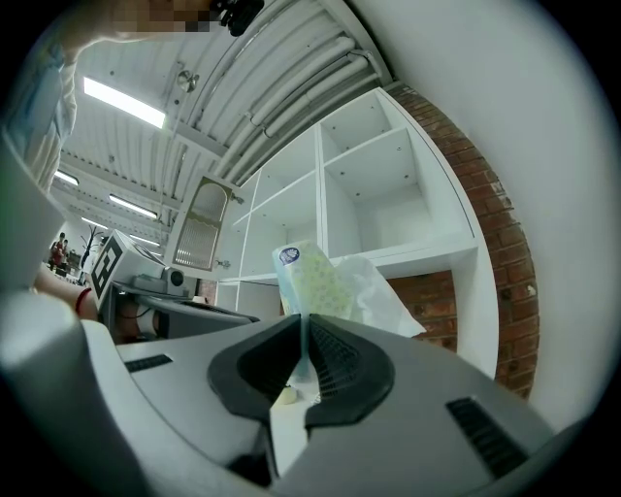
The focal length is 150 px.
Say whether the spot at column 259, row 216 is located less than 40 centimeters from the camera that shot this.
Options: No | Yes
No

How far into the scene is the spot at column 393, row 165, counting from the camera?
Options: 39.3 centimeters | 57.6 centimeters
39.3 centimeters

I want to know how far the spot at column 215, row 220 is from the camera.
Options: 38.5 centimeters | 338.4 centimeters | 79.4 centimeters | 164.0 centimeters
79.4 centimeters

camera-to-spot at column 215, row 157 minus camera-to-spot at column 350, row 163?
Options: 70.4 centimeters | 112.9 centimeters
112.9 centimeters

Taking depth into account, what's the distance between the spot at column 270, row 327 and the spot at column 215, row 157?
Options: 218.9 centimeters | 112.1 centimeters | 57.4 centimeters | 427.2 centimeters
218.9 centimeters

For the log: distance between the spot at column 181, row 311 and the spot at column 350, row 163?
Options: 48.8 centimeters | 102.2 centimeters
48.8 centimeters

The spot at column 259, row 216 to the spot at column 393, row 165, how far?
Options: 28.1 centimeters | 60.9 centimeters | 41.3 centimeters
60.9 centimeters

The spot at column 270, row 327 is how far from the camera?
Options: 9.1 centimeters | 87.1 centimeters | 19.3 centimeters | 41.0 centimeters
9.1 centimeters

